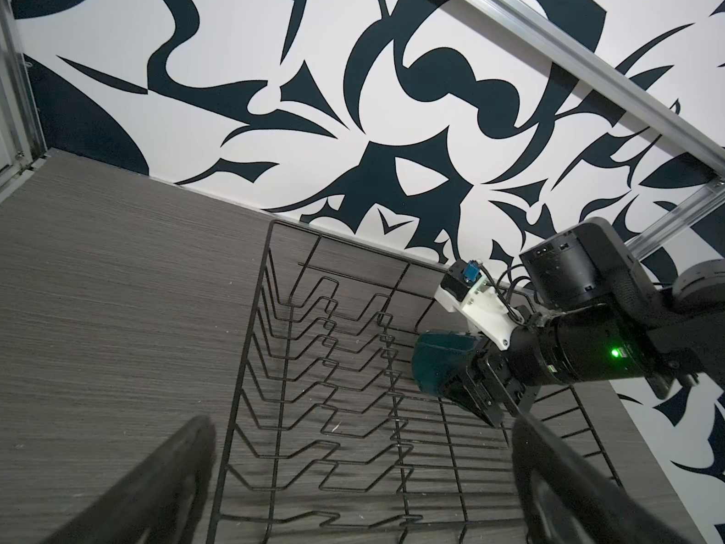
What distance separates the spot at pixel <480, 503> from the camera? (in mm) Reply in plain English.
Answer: The depth is 410 millimeters.
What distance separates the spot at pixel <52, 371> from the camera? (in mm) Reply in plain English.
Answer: The depth is 301 millimeters.
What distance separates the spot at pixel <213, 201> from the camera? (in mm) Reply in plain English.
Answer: The depth is 519 millimeters.
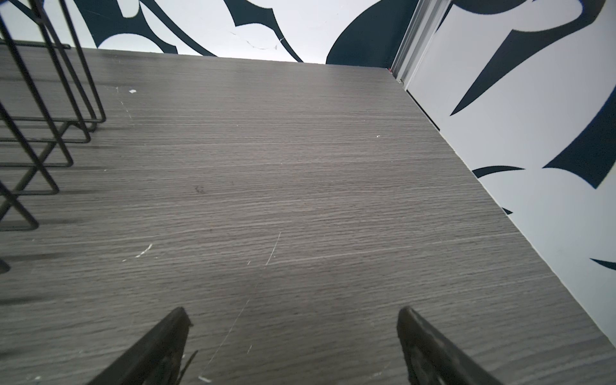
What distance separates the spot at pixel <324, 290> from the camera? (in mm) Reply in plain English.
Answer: The depth is 154 millimeters.
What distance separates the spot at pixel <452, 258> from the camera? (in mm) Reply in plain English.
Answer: The depth is 184 millimeters.
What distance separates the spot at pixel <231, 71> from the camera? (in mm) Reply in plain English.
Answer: The depth is 329 millimeters.
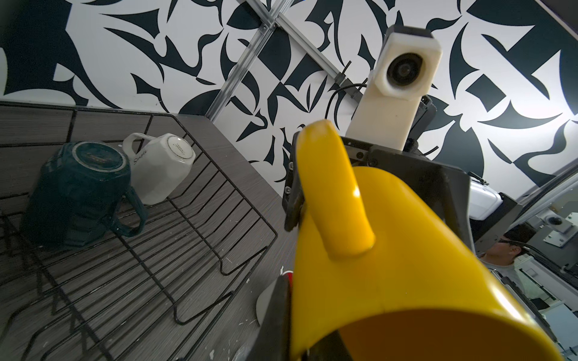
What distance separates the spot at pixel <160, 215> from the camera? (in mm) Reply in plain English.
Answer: The depth is 393 millimeters.
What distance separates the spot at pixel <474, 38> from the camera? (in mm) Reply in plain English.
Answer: The depth is 612 millimeters.
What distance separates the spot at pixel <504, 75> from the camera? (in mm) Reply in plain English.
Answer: The depth is 608 millimeters.
